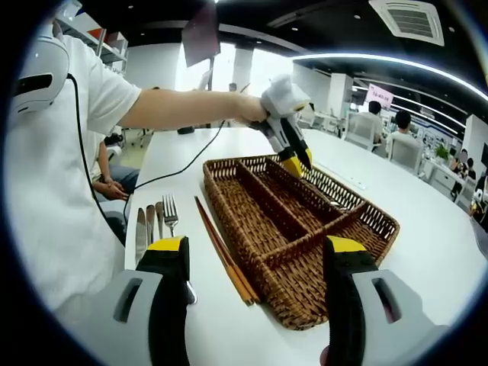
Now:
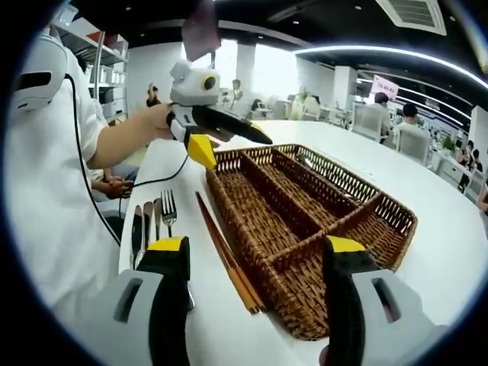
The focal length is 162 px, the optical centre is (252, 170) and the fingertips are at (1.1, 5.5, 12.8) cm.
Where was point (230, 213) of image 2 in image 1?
[228, 218]
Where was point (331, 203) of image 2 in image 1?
[318, 210]
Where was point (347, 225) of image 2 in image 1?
[332, 230]
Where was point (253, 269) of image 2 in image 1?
[248, 267]
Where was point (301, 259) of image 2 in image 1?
[290, 259]
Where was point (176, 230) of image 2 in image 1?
[177, 232]
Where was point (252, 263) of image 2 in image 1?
[247, 261]
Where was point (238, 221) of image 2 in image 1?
[235, 224]
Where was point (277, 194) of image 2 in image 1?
[269, 201]
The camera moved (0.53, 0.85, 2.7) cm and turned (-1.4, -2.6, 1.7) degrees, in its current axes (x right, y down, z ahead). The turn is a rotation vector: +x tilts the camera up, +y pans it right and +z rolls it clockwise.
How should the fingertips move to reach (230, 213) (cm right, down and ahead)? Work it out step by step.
Match in image 1: (228, 218)
Lens distortion: small
Without the rotation = (228, 218) rotated by (1.4, 2.6, -1.7) degrees = (237, 214)
Disparity in x = 237 − 230 = 7 px, too small to triangulate
Estimated depth ≈ 18.6 cm
Right of the camera ≈ -2.7 cm
Down from the camera ≈ 5.1 cm
Offset = (right, down, depth) − fingertips = (-2.7, 5.1, 18.6) − (1.1, 5.5, 12.8) = (-3.8, -0.4, 5.8) cm
Between the fingers? no
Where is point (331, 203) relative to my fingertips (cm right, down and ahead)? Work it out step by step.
Match in image 1: (318, 210)
Lens distortion: small
Without the rotation = (318, 210) rotated by (1.4, 2.6, -1.7) degrees = (327, 204)
Disparity in x = 327 − 331 = -4 px, too small to triangulate
Estimated depth ≈ 24.7 cm
Right of the camera ≈ 13.2 cm
Down from the camera ≈ 5.7 cm
Offset = (right, down, depth) − fingertips = (13.2, 5.7, 24.7) − (1.1, 5.5, 12.8) = (12.1, 0.2, 11.9) cm
Between the fingers? no
